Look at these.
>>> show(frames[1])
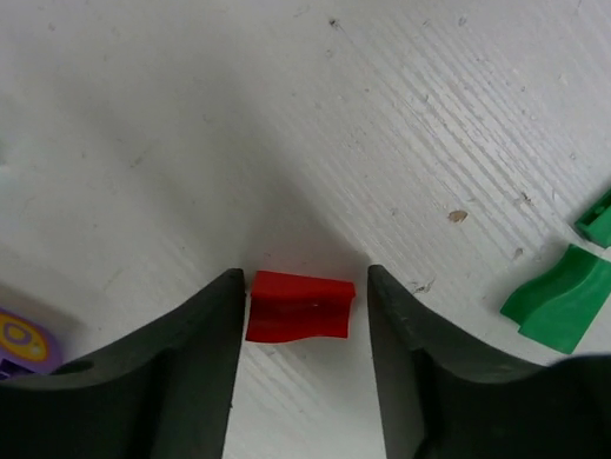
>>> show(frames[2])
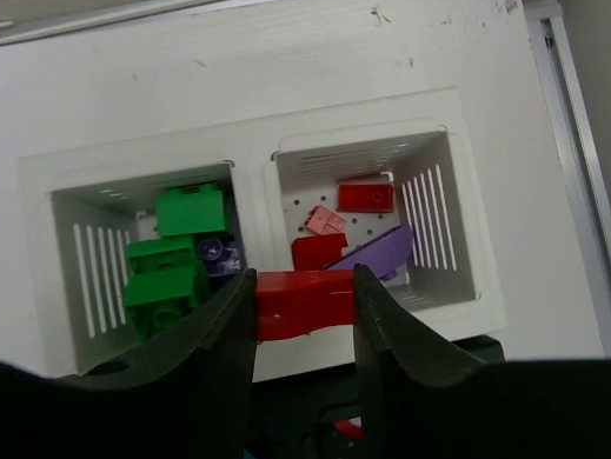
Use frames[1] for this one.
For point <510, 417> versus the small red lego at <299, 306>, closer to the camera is point <510, 417>.
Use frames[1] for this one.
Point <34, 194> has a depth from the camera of 147 mm.
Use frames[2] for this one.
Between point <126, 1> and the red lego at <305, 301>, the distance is 296 mm.
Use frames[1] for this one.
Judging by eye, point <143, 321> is 157 mm from the camera.
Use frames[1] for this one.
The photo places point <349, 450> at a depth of 170 mm.
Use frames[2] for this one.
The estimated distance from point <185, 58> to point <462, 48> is 198 mm.
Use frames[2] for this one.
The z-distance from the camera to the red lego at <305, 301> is 144 mm.
